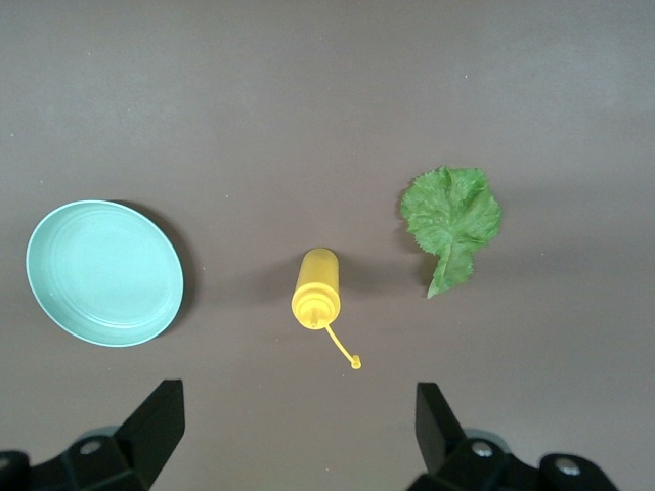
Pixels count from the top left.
Q: Compute the depth of pixel (71, 43) in camera coordinates.
A: 0.449 meters
Q: Compute the depth of pixel (37, 310) in camera coordinates.
A: 0.542 meters
Q: Compute the depth of pixel (221, 344) in camera coordinates.
A: 0.551 meters
Q: Compute the depth of pixel (178, 224) in camera coordinates.
A: 0.504 meters
Q: Compute the depth of pixel (293, 418) in camera coordinates.
A: 0.585 meters
Q: Compute the depth of pixel (630, 355) in camera coordinates.
A: 0.547 meters
